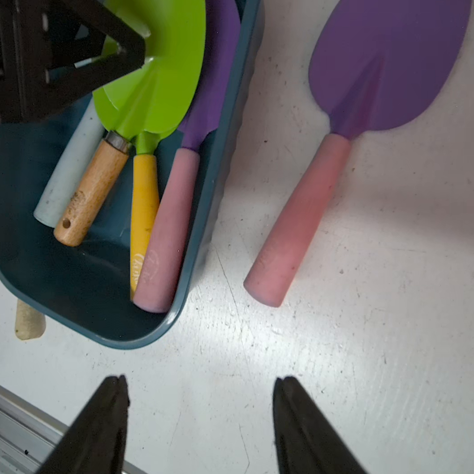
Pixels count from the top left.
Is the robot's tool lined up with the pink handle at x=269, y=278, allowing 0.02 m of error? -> No.
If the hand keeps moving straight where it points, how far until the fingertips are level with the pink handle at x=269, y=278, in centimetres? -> 8.2
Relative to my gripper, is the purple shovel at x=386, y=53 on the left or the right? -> right
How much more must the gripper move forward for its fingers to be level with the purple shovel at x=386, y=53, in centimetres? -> 13.8
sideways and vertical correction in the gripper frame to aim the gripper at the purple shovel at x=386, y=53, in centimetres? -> 10.4 right, 9.2 up
